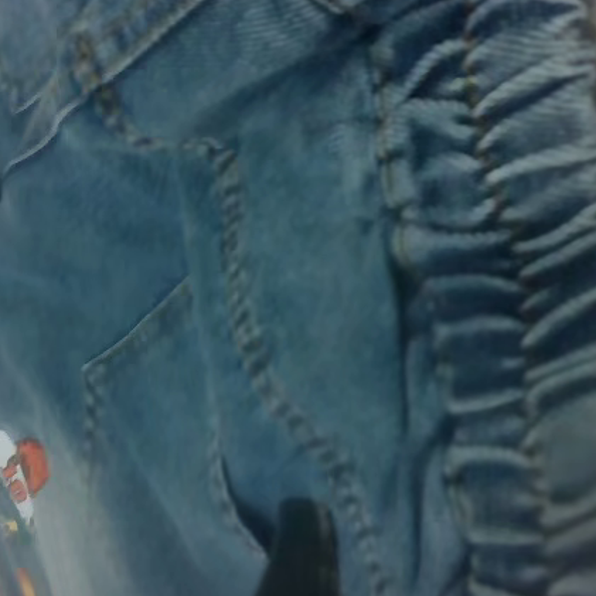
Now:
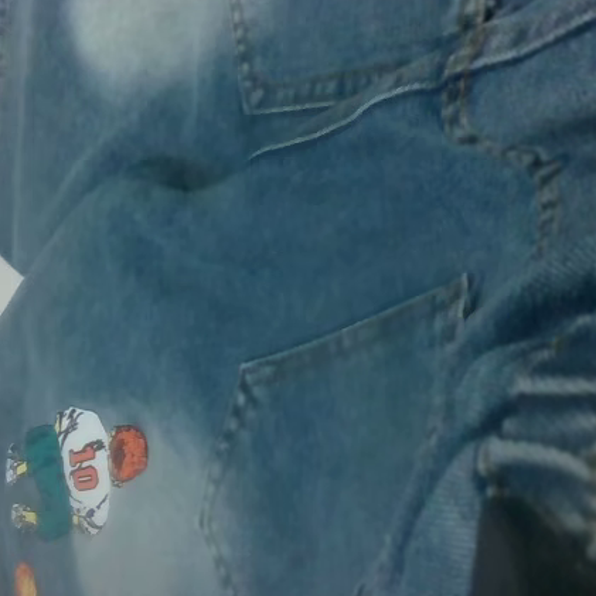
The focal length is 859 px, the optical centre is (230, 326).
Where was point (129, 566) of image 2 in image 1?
[78, 566]
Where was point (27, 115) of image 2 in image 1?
out of view
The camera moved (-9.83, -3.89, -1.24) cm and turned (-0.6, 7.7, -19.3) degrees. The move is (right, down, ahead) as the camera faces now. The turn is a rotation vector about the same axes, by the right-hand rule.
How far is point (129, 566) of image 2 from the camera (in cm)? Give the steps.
Match in image 1: (78, 566)
Lens distortion: small
Without the rotation = (78, 566) rotated by (0.6, -7.7, 19.3) degrees = (-115, 480)
Shift in x = -115 − 129 = -244 px
Pixels from centre = -115 − 230 = -345 px
Depth = (focal length × move right − pixels from centre × move ahead) ÷ shift = (859 × (-9.83) − (-345) × (-1.24)) ÷ (-244) = (-8443.97 − 427.8) ÷ (-244) = -8871.77 ÷ (-244) = 36.4 cm
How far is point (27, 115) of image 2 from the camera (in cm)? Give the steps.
Match in image 1: out of view, so can't triangulate
Depth by eye ≈ 46.4 cm
